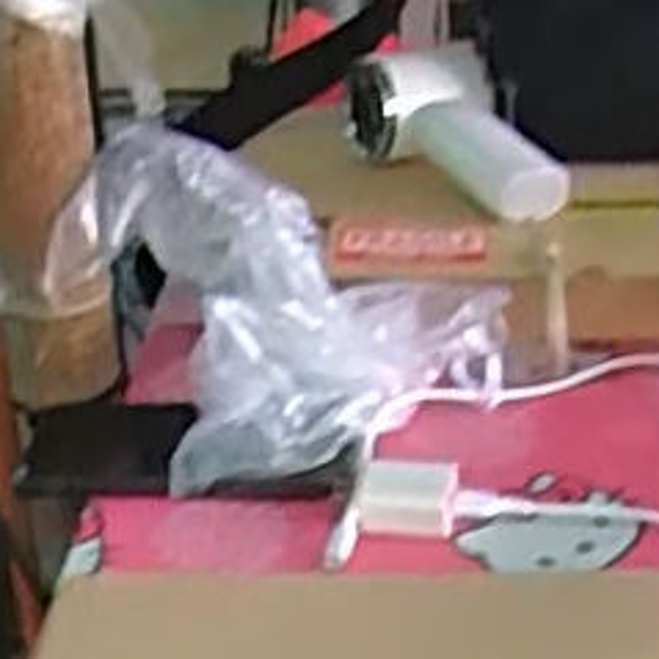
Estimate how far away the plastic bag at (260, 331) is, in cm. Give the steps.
Endpoints: (87, 173), (483, 373)
Real size ≈ 21.8 cm
Apparent size = √((483 − 87)² + (373 − 173)²) = 444 px
Focal length ≈ 1600 px
Depth = focal length × real size ÷ apparent size = 1600 × 21.8 ÷ 444 = 78.6 cm
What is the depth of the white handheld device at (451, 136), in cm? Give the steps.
Endpoints: (350, 72), (570, 174)
Real size ≈ 13.4 cm
Apparent size = √((570 − 350)² + (174 − 72)²) = 242 px
Depth = focal length × real size ÷ apparent size = 1600 × 13.4 ÷ 242 = 88.6 cm
